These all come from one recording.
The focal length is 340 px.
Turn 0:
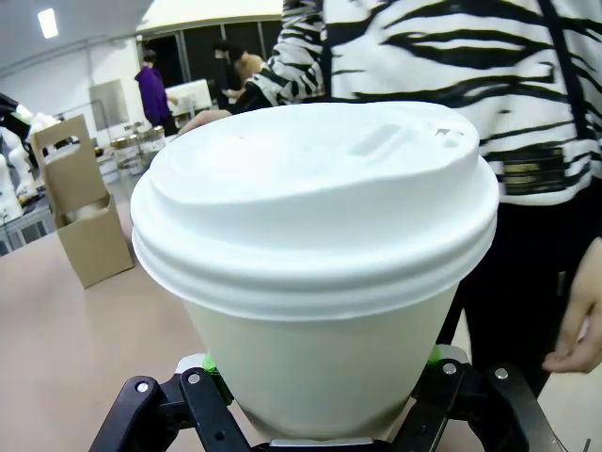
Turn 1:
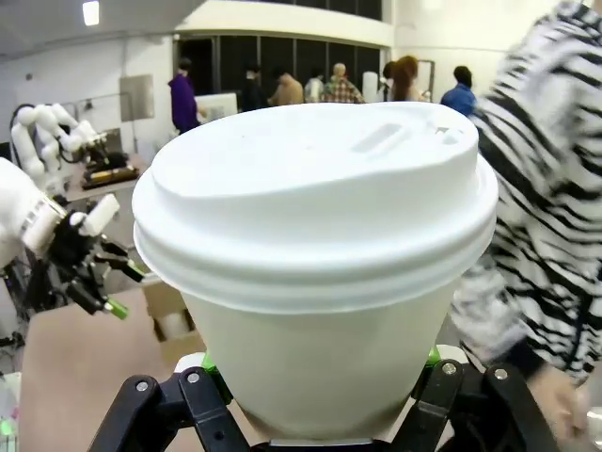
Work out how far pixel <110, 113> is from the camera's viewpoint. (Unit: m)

around 5.184 m

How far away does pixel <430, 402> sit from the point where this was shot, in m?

around 0.082 m

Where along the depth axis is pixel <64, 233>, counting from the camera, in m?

around 0.416 m

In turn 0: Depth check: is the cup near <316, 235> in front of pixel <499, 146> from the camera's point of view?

yes

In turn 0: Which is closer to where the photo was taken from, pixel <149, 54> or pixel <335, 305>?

pixel <335, 305>

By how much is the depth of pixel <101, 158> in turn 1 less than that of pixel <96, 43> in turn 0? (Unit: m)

2.503 m

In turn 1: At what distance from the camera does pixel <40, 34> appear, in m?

around 3.552 m

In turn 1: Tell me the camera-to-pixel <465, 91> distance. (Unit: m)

around 2.934 m

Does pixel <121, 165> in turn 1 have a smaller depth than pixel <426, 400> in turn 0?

no

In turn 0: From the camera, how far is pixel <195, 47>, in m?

around 5.343 m

